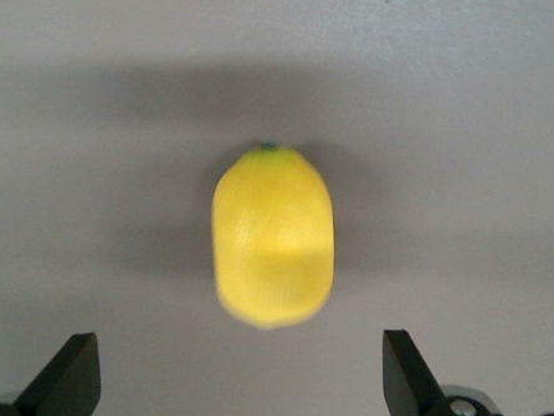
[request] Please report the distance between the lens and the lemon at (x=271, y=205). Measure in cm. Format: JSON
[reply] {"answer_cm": 20.9}
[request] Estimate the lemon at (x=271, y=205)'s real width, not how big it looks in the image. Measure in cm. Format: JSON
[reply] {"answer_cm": 5.5}
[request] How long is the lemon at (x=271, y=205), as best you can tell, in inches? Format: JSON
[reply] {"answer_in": 3.4}
